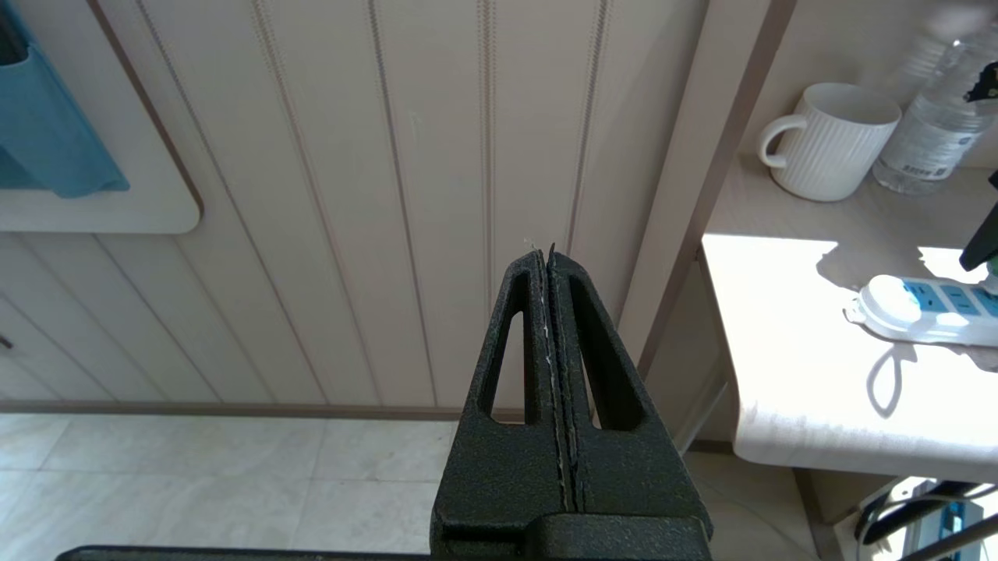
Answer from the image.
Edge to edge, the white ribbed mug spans 0.094 m.
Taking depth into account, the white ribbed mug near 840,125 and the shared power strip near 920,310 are 0.190 m apart.
